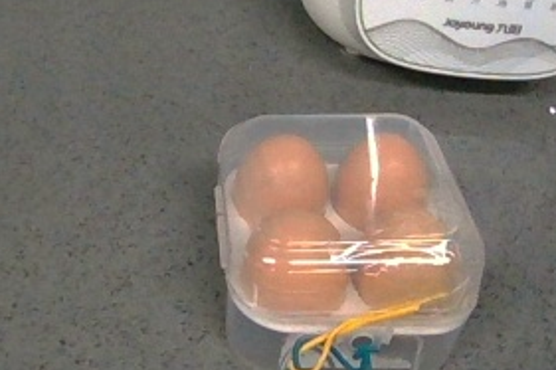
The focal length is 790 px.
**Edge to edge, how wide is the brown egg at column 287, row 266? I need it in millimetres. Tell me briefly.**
Maybe 36 mm.

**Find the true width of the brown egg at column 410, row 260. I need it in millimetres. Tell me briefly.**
Best guess: 37 mm.

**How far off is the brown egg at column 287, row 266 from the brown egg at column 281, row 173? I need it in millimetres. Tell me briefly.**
Roughly 52 mm.

